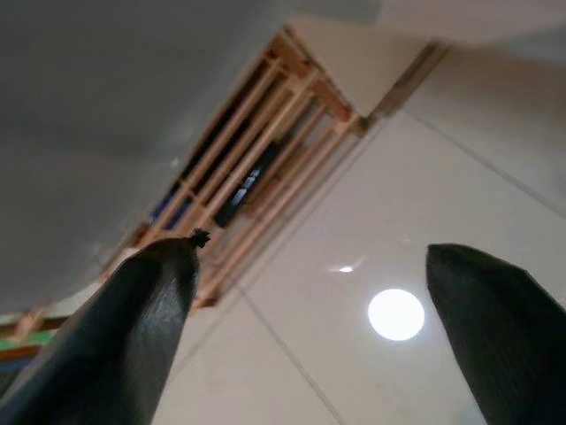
### What is the Euclidean distance between the surface at <500, 285> and the surface at <447, 164>? Measure in mm.
682 mm

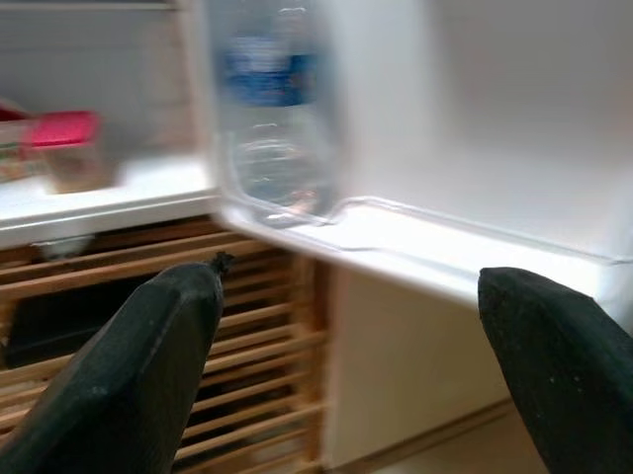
### What is the Euclidean distance between the surface at <179, 394> and the surface at <576, 254>? Measure in mm.
316 mm

